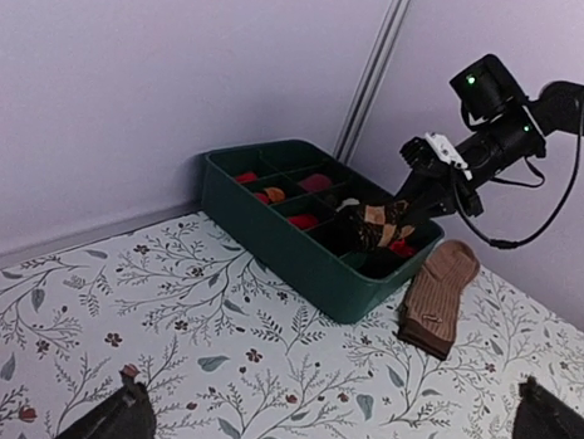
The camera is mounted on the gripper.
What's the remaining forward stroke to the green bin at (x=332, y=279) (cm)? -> ~33.6 cm.
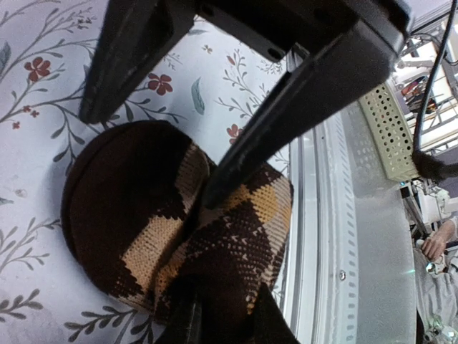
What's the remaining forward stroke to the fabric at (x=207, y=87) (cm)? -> ~11.3 cm.
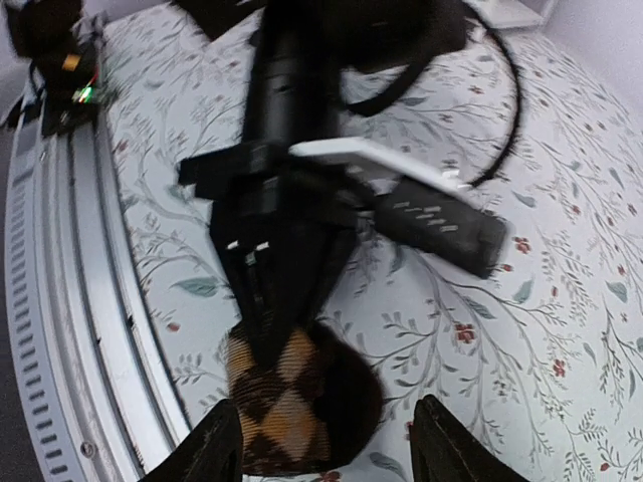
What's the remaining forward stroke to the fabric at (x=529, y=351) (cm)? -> ~9.1 cm.
